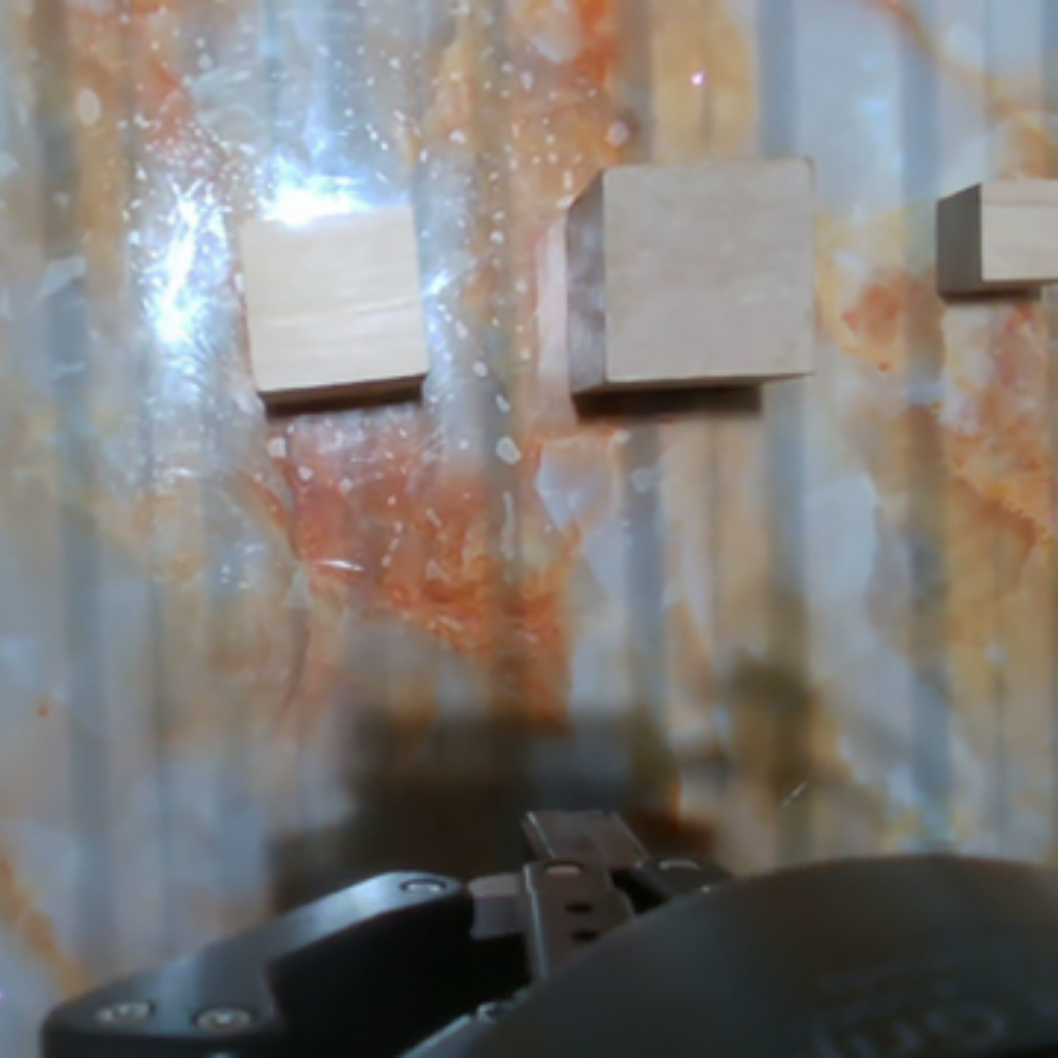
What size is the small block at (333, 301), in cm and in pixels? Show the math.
Real span ≈ 5.1 cm
Opposite edges: (325, 218), (343, 399)
Apparent span = √((343 - 325)² + (399 - 218)²) = 182 px
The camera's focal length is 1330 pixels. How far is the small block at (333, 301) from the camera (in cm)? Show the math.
Depth = focal length · real span / apparent span = 1330 · 5.1 / 182 = 37.3 cm
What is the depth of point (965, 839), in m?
0.434
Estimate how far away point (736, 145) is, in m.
0.421
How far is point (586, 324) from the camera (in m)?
0.394
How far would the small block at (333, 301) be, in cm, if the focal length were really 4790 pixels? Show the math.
Depth = focal length · real span / apparent span = 4790 · 5.1 / 182 = 134.2 cm
